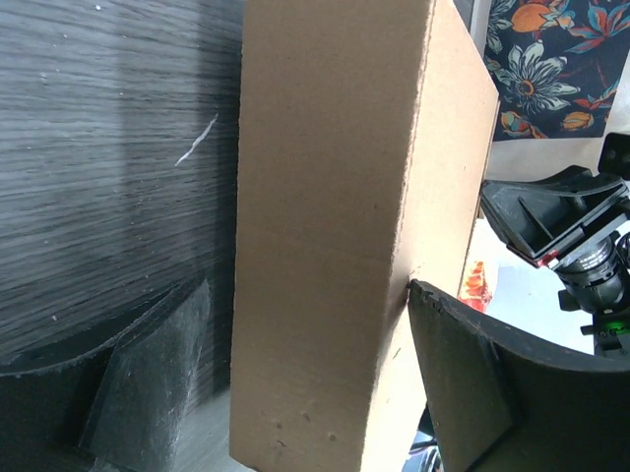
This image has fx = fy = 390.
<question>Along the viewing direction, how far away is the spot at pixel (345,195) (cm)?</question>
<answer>It's about 11.2 cm away.</answer>
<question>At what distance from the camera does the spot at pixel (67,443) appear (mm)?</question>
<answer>Close to 65 mm.</answer>
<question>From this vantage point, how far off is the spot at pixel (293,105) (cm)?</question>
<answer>About 11.4 cm.</answer>
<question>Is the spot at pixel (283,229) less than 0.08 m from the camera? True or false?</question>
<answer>False.</answer>
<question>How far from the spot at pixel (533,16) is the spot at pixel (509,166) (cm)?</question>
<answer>It's about 15.7 cm.</answer>
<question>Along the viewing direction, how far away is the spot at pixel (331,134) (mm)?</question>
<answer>Close to 111 mm.</answer>
